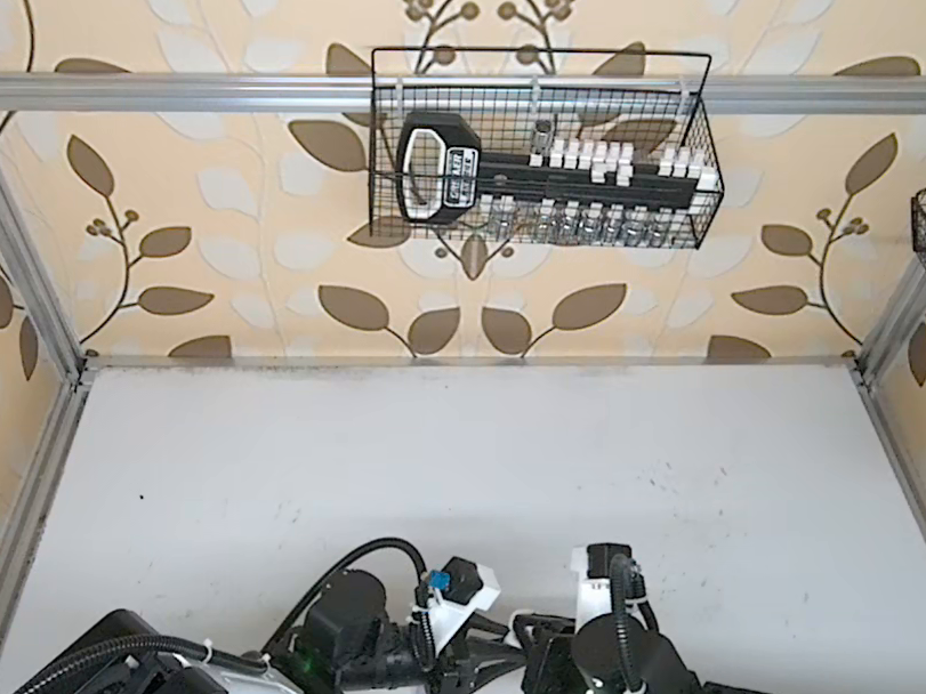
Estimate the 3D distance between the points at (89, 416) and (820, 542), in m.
0.98
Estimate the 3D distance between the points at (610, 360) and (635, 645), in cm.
71.4
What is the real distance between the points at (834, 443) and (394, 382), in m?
0.61
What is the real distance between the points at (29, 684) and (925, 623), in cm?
94.3
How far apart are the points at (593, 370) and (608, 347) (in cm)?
4.5
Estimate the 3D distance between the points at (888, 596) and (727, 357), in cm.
42.2
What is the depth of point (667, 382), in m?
1.21
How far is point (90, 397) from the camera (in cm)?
120.0
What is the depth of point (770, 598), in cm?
98.2
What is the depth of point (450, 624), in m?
0.75
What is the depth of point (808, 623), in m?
0.97
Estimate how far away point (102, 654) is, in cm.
47.3
